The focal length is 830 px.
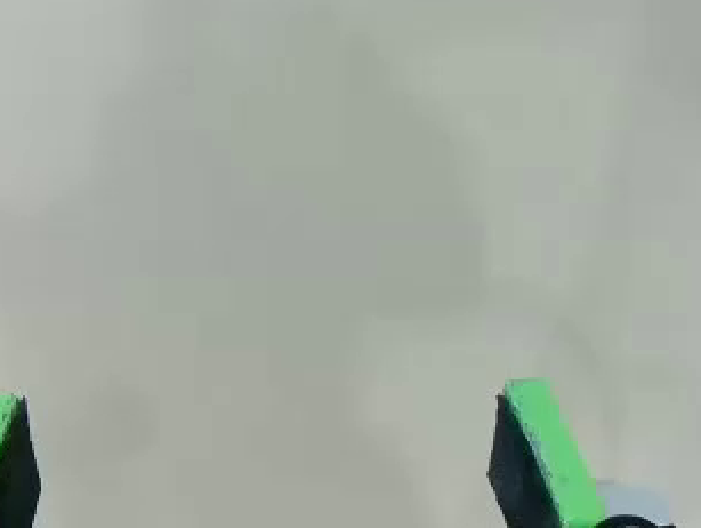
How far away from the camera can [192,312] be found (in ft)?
0.835

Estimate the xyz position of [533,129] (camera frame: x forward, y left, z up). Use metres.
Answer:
(0.255, -0.058, 0.041)

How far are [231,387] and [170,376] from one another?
20 mm

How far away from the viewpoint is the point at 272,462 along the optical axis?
0.254m

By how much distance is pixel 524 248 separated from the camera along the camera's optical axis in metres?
0.254

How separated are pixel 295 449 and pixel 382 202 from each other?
81 mm

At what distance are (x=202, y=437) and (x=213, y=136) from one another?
9.5 centimetres

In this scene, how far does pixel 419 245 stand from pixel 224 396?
76mm

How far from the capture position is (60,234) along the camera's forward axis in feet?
0.837

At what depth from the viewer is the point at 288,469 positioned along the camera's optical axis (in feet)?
0.832

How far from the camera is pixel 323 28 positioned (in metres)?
0.255

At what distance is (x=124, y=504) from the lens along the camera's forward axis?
0.254 metres

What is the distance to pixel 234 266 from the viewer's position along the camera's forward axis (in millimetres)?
255

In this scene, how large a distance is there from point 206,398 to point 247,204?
0.062 meters

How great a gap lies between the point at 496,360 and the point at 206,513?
0.336ft

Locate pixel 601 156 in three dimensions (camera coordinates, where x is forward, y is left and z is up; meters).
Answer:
(0.254, -0.080, 0.033)

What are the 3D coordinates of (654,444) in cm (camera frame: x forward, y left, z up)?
(25.3, -9.8, -5.9)

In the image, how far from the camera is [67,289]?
25.5cm
